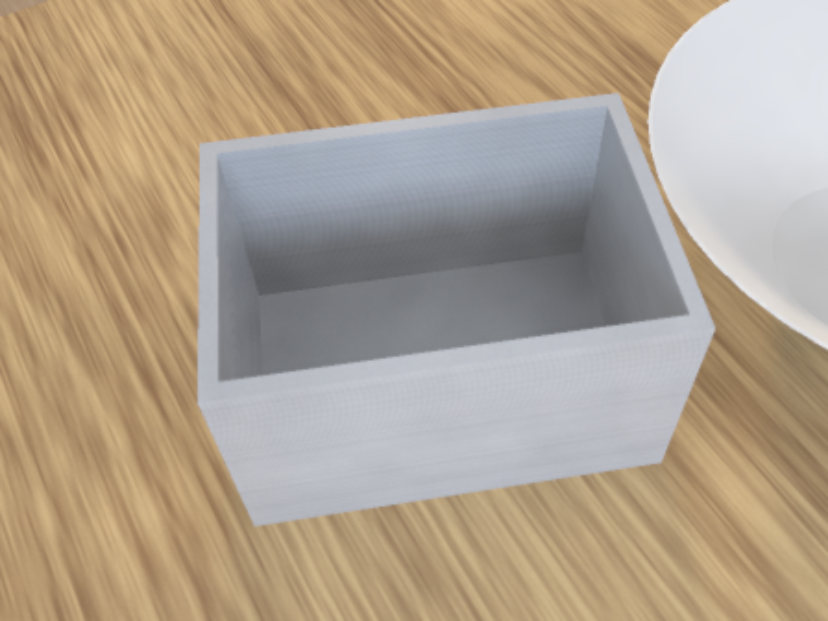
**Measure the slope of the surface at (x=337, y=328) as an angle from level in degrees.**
0°

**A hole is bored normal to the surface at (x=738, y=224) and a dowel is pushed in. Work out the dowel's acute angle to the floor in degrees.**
44°

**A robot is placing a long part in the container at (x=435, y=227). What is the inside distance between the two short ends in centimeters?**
10.6 centimeters

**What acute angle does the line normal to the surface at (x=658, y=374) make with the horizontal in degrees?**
0°

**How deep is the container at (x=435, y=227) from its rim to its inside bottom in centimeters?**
6.5 centimeters

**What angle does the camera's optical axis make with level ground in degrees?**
56°

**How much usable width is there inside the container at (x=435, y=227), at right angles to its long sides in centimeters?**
6.9 centimeters

